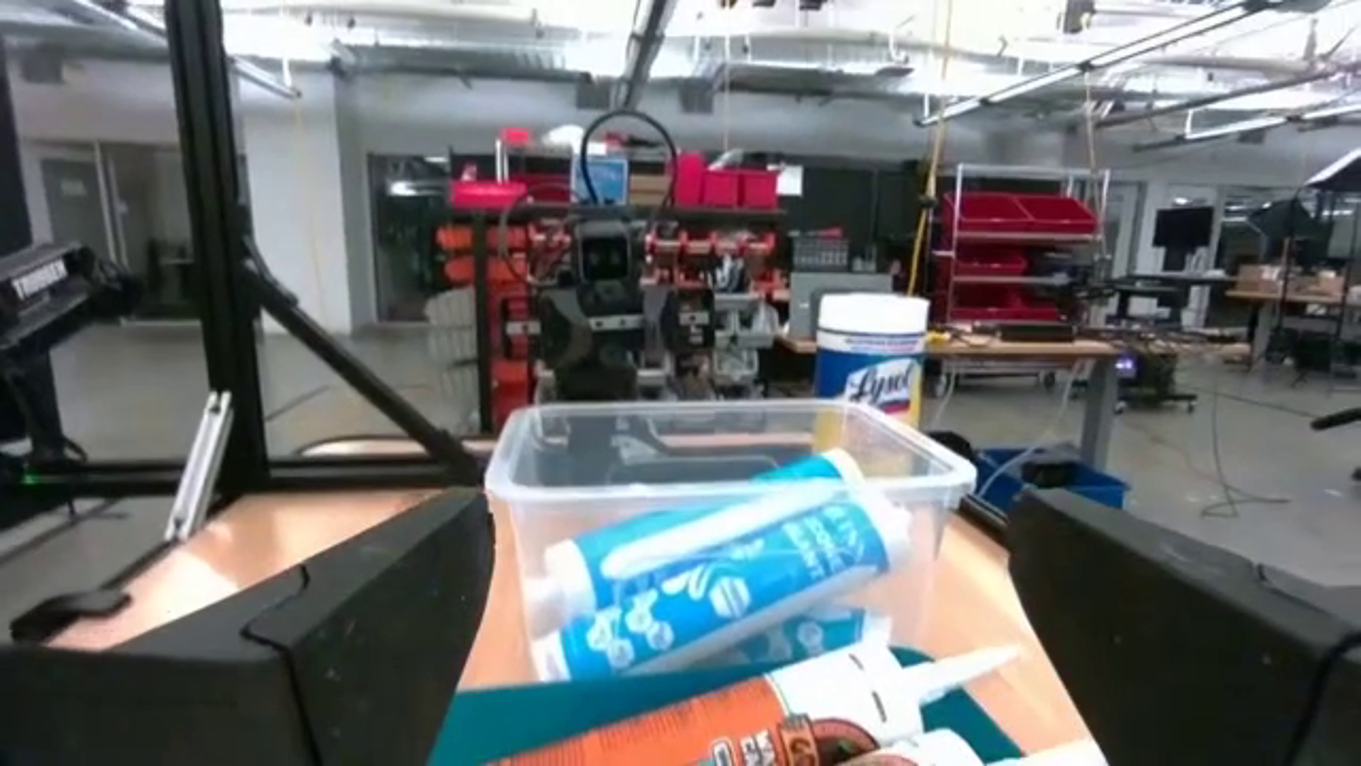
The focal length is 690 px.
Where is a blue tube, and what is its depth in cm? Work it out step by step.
Position in the image: (804, 560)
Edges: (706, 562), (743, 638)
Size in the image = √((743 − 706)² + (638 − 562)²) = 85 px
True size ≈ 4.4 cm
Distance = focal length × true size ÷ size in the image = 690 × 4.4 ÷ 85 = 35.7 cm
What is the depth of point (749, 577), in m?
0.36
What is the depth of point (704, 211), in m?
2.17
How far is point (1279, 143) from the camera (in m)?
4.89
